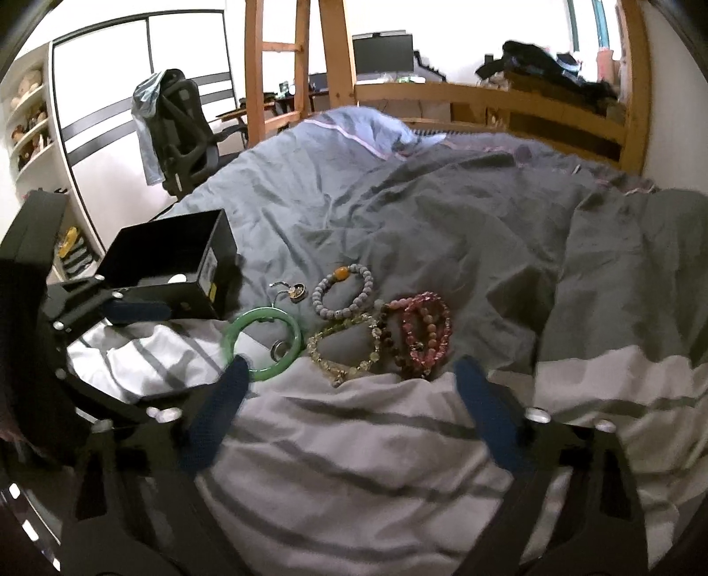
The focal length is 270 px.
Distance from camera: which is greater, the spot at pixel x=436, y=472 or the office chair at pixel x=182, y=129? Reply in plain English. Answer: Of the spot at pixel x=436, y=472 and the office chair at pixel x=182, y=129, the more distant from the viewpoint is the office chair at pixel x=182, y=129.
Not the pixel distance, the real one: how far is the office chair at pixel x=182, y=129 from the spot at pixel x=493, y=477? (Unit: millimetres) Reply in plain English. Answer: The office chair at pixel x=182, y=129 and the spot at pixel x=493, y=477 sit about 1700 millimeters from each other.
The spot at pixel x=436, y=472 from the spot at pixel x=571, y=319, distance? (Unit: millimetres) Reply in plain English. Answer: The spot at pixel x=436, y=472 and the spot at pixel x=571, y=319 sit about 154 millimeters from each other.
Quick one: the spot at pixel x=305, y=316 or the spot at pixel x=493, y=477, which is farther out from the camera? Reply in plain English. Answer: Comparing how far the spot at pixel x=493, y=477 and the spot at pixel x=305, y=316 are from the camera, the farther is the spot at pixel x=305, y=316.
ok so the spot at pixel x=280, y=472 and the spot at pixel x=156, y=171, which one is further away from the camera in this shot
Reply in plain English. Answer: Between the spot at pixel x=280, y=472 and the spot at pixel x=156, y=171, the greater distance from the camera belongs to the spot at pixel x=156, y=171.
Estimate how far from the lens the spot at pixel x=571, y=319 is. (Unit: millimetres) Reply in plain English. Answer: The camera depth at the spot at pixel x=571, y=319 is 166 millimeters.
